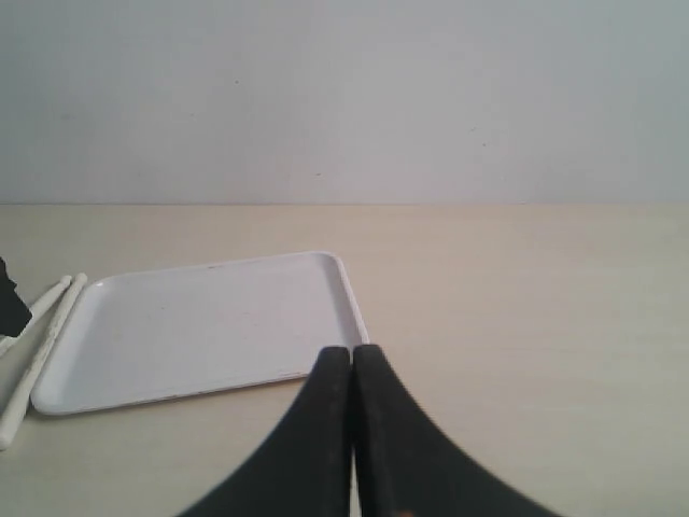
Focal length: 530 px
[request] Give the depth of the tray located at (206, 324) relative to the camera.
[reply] about 47.7 centimeters
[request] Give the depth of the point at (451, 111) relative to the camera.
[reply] about 63.5 centimeters
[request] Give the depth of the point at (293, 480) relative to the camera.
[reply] about 6.9 centimeters
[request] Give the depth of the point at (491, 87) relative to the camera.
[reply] about 61.6 centimeters
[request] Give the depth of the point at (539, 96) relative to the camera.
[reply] about 61.5 centimeters
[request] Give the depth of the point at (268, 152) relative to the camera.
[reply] about 69.0 centimeters
